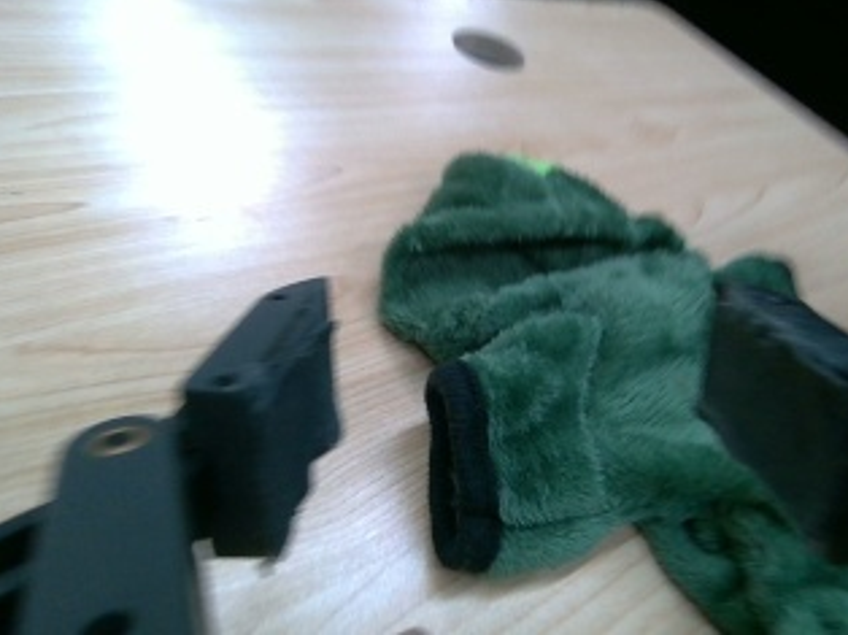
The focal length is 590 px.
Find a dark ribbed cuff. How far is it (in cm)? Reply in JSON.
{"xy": [463, 482], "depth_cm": 15.0}
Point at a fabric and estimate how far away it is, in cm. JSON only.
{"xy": [552, 290], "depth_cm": 18.8}
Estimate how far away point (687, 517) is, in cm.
17.0
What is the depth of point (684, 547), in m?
0.169
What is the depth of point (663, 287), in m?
0.198
